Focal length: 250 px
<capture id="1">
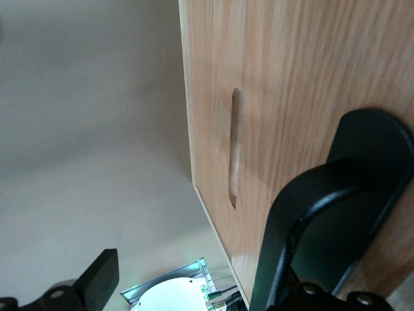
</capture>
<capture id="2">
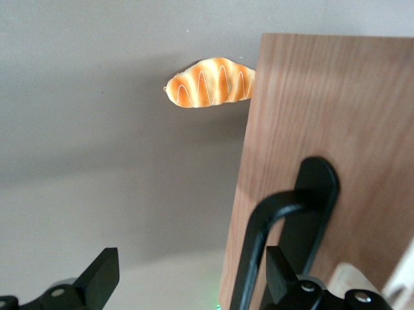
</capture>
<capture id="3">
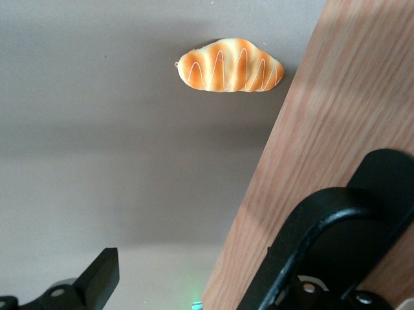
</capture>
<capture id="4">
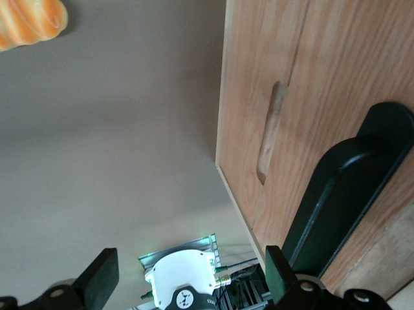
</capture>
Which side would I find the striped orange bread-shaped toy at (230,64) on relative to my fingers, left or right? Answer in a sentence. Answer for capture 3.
For alignment with the striped orange bread-shaped toy at (230,64), the direction of travel is right.

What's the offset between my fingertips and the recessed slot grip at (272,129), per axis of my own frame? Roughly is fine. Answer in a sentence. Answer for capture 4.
The fingertips will meet the recessed slot grip at (272,129) after a gripper-frame move of 8 centimeters right, 7 centimeters up and 10 centimeters forward.

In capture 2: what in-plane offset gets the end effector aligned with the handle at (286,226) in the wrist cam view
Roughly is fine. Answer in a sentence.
To center the handle at (286,226) on the tool axis, the gripper moves 6 centimeters right and 1 centimeter up.

